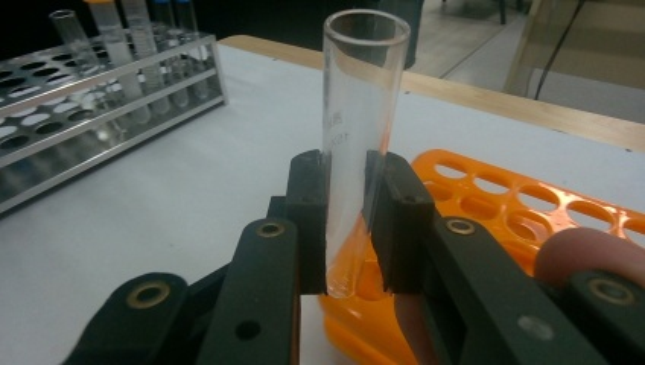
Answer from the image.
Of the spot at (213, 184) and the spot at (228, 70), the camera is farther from the spot at (228, 70).
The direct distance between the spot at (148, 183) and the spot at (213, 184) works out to 0.054 m.
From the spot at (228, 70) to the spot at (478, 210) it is 0.371 m.
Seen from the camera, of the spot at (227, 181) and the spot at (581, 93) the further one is the spot at (581, 93).
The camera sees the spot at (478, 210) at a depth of 0.164 m.
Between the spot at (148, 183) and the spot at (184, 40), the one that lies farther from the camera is the spot at (184, 40).
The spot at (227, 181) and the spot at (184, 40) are 0.147 m apart.
